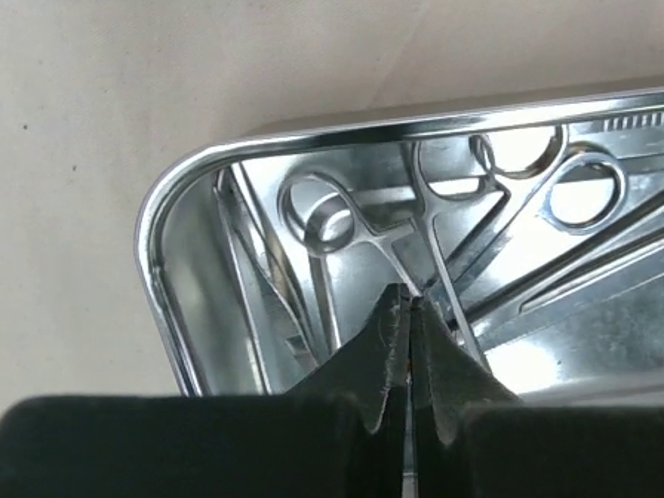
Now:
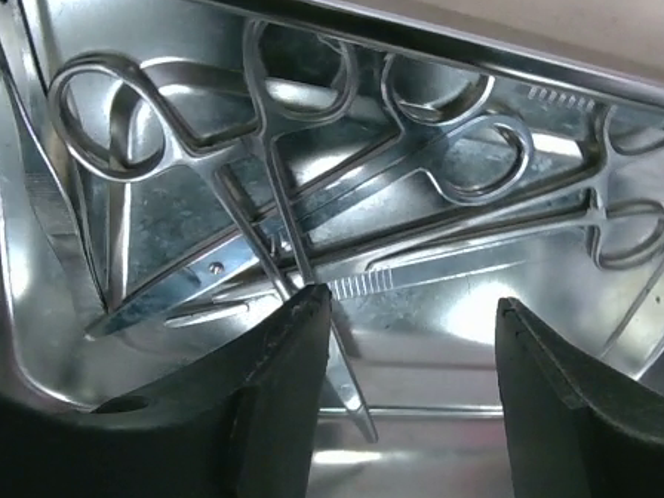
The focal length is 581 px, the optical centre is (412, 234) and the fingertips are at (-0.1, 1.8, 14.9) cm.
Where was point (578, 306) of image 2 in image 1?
out of view
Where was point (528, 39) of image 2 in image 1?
[583, 89]
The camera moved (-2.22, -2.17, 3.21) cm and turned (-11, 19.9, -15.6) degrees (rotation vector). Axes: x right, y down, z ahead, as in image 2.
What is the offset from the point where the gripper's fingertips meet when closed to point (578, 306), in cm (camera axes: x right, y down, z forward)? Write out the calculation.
Same point in image 1: out of view, so can't triangulate
Estimated depth ≈ 20.3 cm
Right of the camera = (x − centre x) × depth / focal length = (578 − 412) × 20.3 / 581 = 5.8 cm
Down from the camera = (y − centre y) × depth / focal length = (306 − 234) × 20.3 / 581 = 2.5 cm
Offset = (right, down, depth) − fingertips = (5.8, 2.5, 20.3) − (-0.1, 1.8, 14.9) = (5.9, 0.7, 5.4) cm
Between the fingers? no
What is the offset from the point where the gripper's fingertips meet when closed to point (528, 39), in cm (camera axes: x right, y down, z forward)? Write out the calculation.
Same point in image 1: (583, 89)
Lens distortion: small
Without the rotation = (583, 89) rotated by (11, -19.9, 15.6) degrees = (430, 0)
Disparity in x = 430 − 528 = -98 px
Pixels from centre = 430 − 412 = 18 px
Depth = (focal length × move right − pixels from centre × move ahead) / disparity = (581 × (-2.22) − 18 × 3.21) / (-98) = (-1289.82 − 57.78) / (-98) = -1347.6 / (-98) = 13.8 cm
Right of the camera = (x − centre x) × depth / focal length = (528 − 412) × 13.8 / 581 = 2.8 cm
Down from the camera = (y − centre y) × depth / focal length = (39 − 234) × 13.8 / 581 = -4.6 cm
Offset = (right, down, depth) − fingertips = (2.8, -4.6, 13.8) − (-0.1, 1.8, 14.9) = (2.9, -6.4, -1.1) cm
Between the fingers? no
